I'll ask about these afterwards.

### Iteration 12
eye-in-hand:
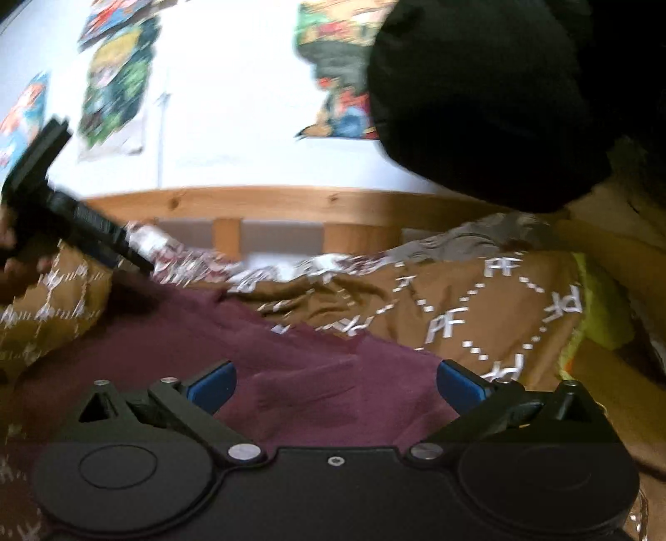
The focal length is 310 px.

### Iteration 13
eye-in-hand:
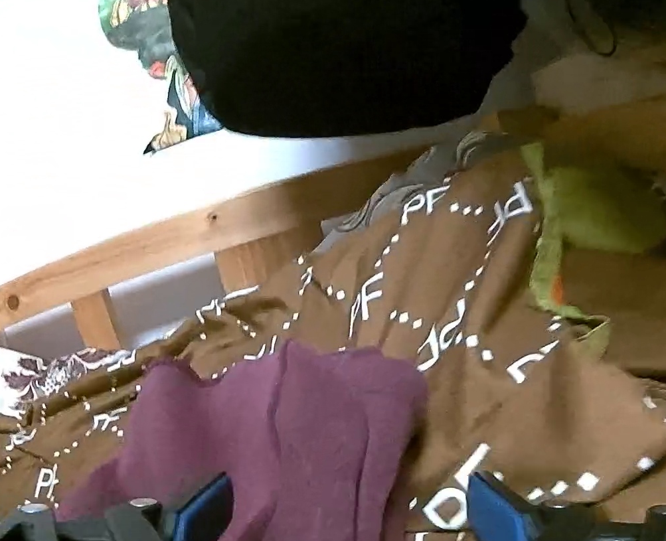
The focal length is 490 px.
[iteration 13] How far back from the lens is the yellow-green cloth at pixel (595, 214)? around 10.3 inches
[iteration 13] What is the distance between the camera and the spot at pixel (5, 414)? around 18.3 inches
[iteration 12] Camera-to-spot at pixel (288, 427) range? around 8.0 inches
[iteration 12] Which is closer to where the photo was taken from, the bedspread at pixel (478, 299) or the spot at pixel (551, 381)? the spot at pixel (551, 381)
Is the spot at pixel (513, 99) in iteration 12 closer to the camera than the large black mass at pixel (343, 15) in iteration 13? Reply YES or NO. YES
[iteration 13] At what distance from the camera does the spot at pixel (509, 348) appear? around 7.7 inches
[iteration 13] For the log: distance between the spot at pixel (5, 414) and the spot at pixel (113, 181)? around 12.4 inches
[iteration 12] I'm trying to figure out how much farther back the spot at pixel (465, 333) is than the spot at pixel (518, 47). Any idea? around 3.5 inches
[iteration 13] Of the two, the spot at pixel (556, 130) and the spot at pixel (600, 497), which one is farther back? the spot at pixel (556, 130)
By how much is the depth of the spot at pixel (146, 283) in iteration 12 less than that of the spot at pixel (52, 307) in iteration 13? 8.6 inches
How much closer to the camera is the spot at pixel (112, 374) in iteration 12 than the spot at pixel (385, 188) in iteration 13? 7.4 inches
